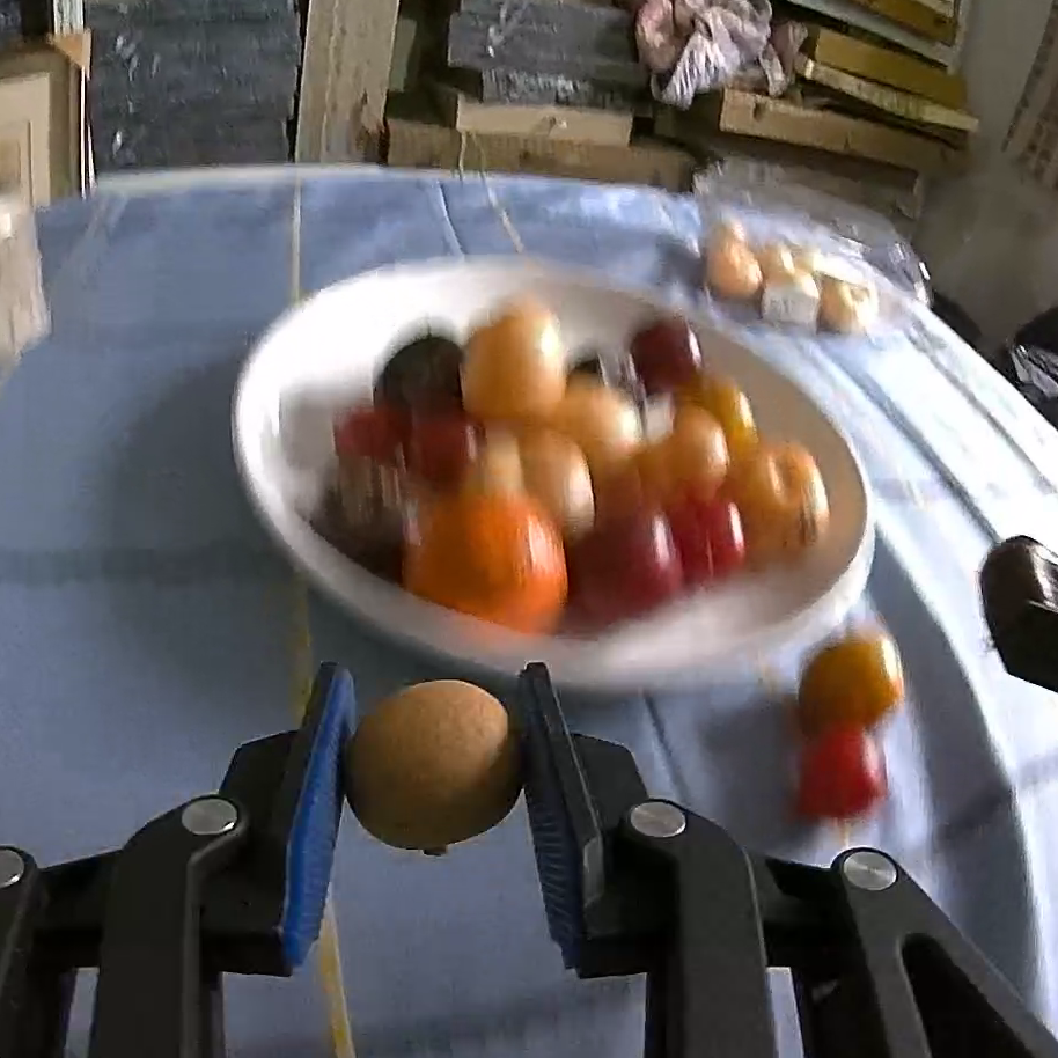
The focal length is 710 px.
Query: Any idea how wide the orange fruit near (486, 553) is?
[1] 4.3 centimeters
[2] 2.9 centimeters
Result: [1]
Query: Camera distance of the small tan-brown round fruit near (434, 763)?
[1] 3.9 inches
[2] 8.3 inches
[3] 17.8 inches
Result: [1]
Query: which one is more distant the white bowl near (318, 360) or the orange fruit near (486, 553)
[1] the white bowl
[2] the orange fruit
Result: [1]
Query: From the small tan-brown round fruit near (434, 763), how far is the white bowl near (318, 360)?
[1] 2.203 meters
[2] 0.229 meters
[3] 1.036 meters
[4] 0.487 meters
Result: [2]
